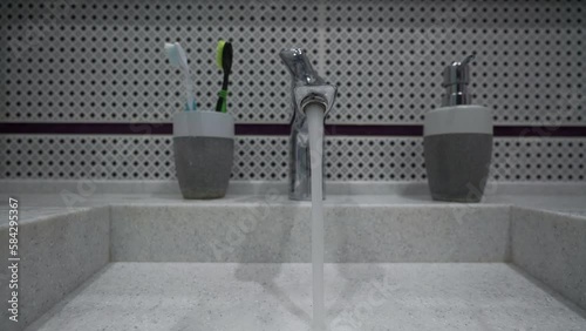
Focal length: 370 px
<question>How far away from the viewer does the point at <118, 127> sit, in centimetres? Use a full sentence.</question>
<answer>From the look of it, the point at <118, 127> is 56.4 cm from the camera.</answer>
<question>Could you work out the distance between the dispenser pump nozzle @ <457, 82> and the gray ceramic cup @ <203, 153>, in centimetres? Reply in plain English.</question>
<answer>Straight-line distance, the dispenser pump nozzle @ <457, 82> to the gray ceramic cup @ <203, 153>: 32.9 cm.</answer>
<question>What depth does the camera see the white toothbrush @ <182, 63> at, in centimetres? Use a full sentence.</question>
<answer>The depth of the white toothbrush @ <182, 63> is 45.4 cm.</answer>
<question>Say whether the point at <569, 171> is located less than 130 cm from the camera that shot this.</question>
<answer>yes</answer>
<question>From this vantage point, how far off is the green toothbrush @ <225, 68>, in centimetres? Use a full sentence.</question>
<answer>In this image, the depth of the green toothbrush @ <225, 68> is roughly 47.9 cm.</answer>
